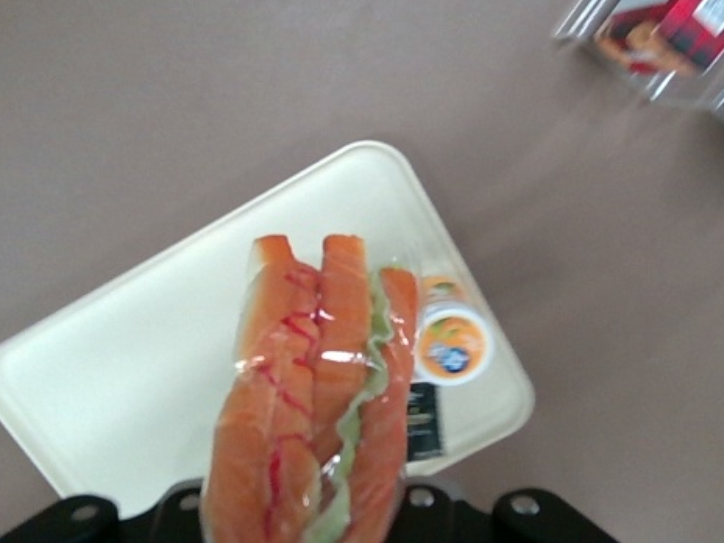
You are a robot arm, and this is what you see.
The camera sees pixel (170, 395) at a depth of 48.6 cm.
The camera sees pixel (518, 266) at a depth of 46.5 cm.
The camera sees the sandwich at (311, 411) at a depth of 12.6 cm.
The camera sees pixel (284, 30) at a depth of 41.2 cm.
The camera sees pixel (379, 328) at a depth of 15.4 cm.
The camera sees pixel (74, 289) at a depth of 46.1 cm.
